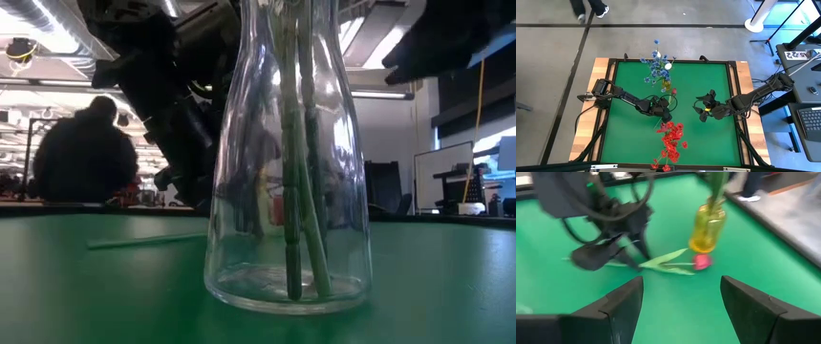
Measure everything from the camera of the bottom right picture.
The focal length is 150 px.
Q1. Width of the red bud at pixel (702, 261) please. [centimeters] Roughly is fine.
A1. around 4cm

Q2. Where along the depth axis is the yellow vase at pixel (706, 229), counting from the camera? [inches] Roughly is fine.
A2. around 13in

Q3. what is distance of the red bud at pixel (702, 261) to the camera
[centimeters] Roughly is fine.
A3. around 33cm

